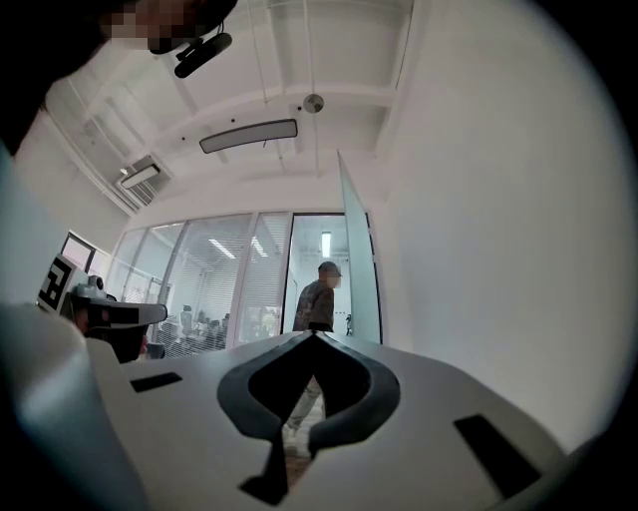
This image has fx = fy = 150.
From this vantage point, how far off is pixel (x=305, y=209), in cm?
Roughly 175.5 centimeters.
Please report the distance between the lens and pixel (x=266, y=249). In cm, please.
Roughly 156.4 centimeters.
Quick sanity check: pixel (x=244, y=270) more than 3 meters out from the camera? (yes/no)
No.
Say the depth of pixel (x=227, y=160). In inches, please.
Roughly 91.6 inches.
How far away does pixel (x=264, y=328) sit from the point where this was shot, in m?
Roughly 1.233 meters.
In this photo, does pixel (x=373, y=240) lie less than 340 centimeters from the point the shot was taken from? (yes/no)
Yes.
